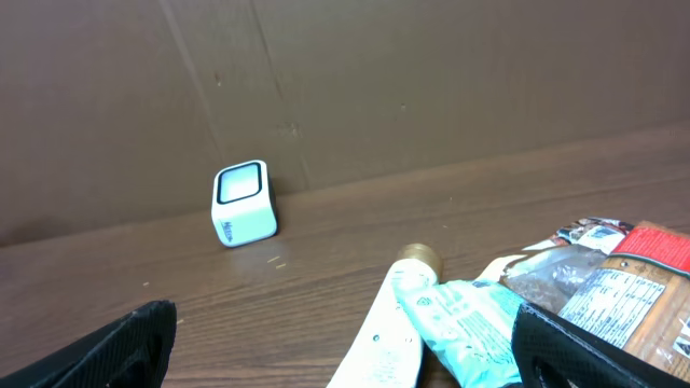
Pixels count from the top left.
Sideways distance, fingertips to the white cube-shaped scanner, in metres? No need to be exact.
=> left: 0.15
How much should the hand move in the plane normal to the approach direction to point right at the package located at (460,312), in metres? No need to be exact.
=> right: 0.09 and down: 0.11
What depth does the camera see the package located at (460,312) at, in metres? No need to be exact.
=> 0.25
